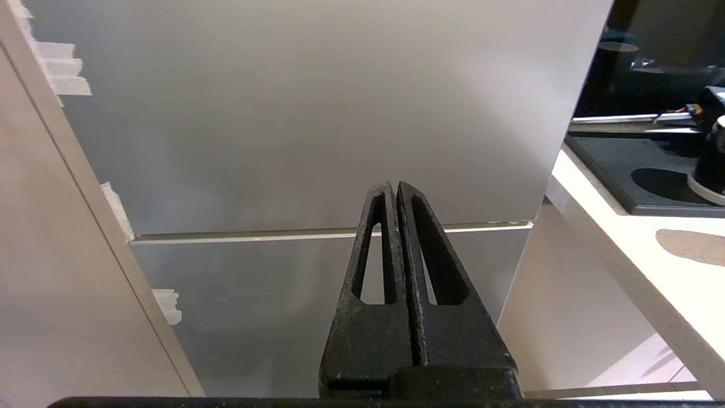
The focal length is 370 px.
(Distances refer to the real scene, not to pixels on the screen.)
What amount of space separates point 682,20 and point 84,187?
1.004m

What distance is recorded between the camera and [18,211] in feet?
1.985

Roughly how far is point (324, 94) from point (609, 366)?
1034mm

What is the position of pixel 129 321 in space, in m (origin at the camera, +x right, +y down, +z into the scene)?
(-0.500, 0.248, 0.779)

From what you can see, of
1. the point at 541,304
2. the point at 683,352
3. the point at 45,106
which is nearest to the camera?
the point at 683,352

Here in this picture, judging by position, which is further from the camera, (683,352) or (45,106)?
(45,106)

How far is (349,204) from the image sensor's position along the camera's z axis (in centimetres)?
52.2

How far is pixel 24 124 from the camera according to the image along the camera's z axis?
520 millimetres

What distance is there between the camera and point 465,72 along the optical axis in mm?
423

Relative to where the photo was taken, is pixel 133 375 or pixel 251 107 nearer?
pixel 251 107

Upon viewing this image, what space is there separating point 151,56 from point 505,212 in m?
0.497

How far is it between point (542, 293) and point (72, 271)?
0.936m

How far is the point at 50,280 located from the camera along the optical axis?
2.298 feet

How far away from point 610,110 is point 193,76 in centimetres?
70.0

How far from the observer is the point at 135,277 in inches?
27.67

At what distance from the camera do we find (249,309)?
0.638 m

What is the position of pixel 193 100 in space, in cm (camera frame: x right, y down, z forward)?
(-19.8, -12.1, 42.4)

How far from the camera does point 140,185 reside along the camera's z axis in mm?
488

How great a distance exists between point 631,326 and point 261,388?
2.822 ft

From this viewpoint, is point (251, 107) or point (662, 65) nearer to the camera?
point (251, 107)

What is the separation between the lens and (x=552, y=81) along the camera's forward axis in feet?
1.422

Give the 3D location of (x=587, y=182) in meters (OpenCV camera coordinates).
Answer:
(0.344, -0.035, 0.560)

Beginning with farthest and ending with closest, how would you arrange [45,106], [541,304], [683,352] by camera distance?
[541,304]
[45,106]
[683,352]
